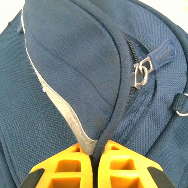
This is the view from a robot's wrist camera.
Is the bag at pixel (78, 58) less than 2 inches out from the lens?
no
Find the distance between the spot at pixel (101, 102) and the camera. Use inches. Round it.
Close to 3 inches.
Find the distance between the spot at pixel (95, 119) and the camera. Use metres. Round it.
The depth is 0.08 metres.
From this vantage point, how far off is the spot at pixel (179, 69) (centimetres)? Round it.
Close to 11 centimetres.
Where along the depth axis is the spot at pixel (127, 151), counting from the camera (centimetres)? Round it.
Roughly 8 centimetres.
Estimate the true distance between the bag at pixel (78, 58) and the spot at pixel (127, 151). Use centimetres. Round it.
Roughly 5 centimetres in a straight line.
